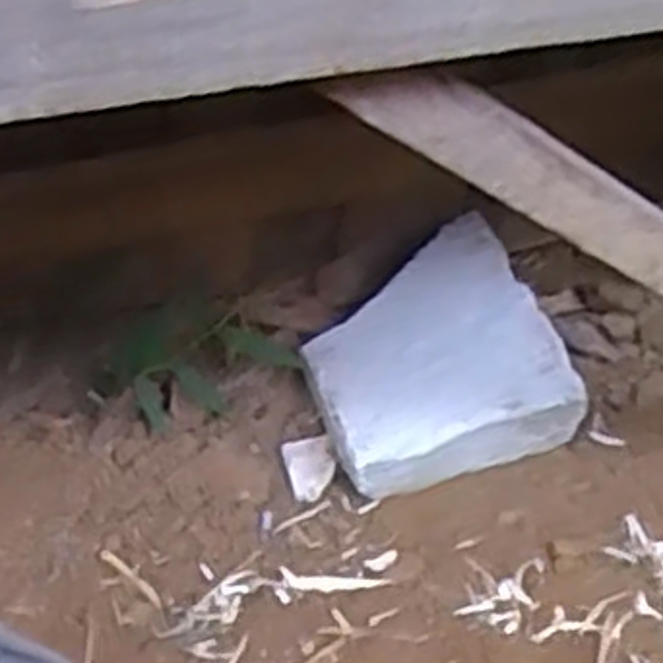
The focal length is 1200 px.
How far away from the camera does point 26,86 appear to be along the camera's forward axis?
1.344ft

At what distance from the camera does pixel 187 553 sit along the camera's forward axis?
931mm

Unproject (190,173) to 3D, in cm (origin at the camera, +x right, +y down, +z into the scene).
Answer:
(-10.8, -12.1, 91.7)

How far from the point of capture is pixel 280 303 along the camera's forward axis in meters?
1.135

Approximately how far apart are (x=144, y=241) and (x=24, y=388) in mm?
209

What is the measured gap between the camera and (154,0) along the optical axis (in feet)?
1.312

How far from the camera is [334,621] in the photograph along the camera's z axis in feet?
2.915

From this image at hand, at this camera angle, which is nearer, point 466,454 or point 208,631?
point 208,631

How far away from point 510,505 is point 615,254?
0.399m

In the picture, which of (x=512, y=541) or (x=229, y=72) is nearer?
(x=229, y=72)

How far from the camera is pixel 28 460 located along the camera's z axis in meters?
0.989

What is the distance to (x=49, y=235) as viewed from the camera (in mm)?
920

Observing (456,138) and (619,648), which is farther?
(619,648)

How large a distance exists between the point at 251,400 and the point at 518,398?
22.3cm

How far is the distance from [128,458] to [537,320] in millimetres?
362

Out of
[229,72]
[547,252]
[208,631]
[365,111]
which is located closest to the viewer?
[229,72]

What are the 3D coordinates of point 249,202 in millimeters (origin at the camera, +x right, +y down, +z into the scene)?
(-67, -103, 964)

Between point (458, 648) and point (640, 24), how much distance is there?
1.728ft

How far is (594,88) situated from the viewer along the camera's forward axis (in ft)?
3.578

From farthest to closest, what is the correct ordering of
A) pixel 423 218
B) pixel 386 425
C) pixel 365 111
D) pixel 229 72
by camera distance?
1. pixel 423 218
2. pixel 386 425
3. pixel 365 111
4. pixel 229 72

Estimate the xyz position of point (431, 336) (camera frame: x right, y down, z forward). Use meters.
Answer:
(0.083, 0.004, 1.033)

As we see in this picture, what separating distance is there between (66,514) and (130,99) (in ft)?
1.953

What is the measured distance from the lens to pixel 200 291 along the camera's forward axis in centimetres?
110.0
